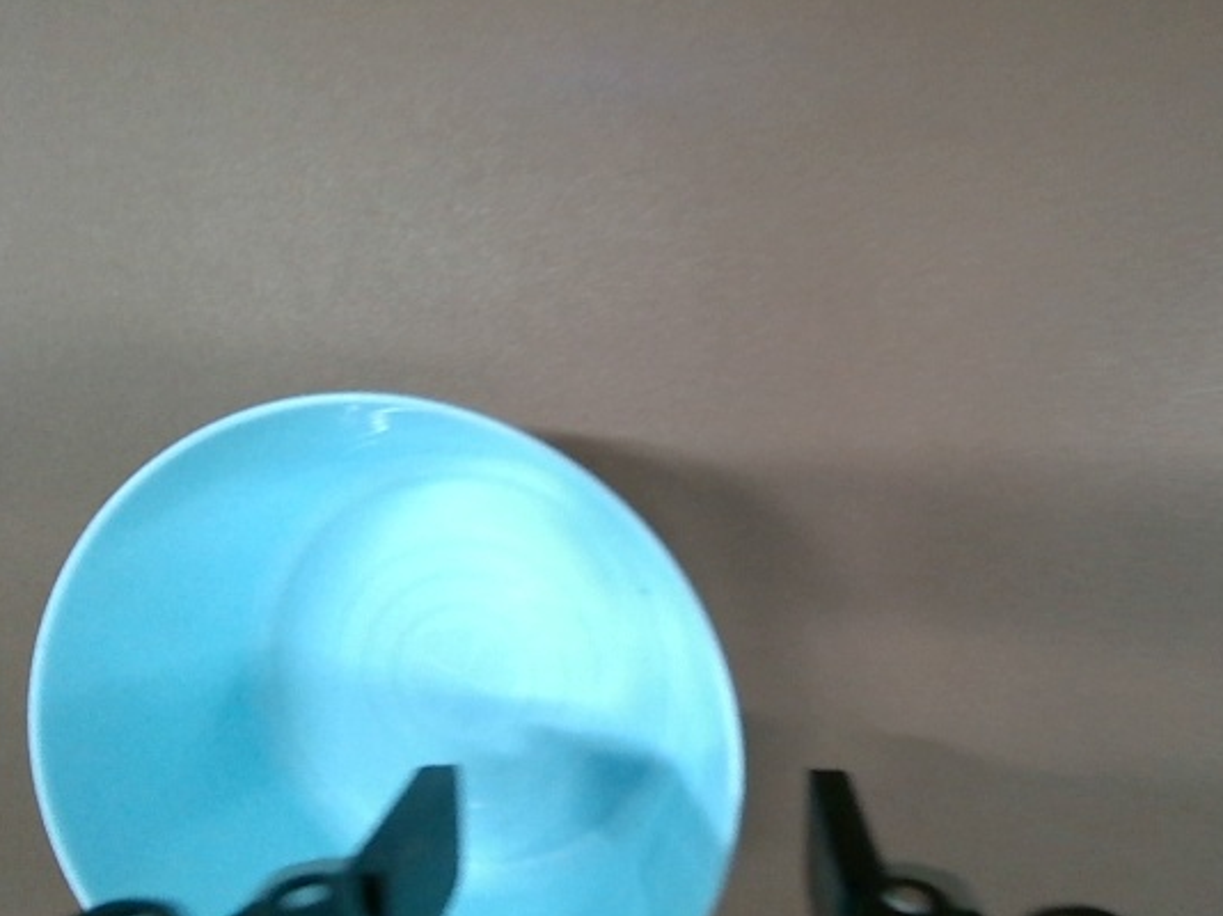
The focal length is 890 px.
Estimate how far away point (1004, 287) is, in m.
0.171
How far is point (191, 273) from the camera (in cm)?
18.3
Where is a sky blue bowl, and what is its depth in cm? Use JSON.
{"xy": [374, 649], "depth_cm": 18.2}
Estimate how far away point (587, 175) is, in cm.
17.5
